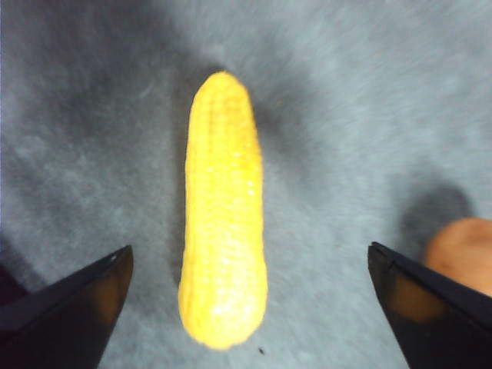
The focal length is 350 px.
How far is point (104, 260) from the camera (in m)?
0.116
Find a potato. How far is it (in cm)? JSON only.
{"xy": [464, 249], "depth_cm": 17.9}
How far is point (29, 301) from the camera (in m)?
0.089
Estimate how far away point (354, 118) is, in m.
0.210
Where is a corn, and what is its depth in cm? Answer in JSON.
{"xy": [223, 211], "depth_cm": 16.9}
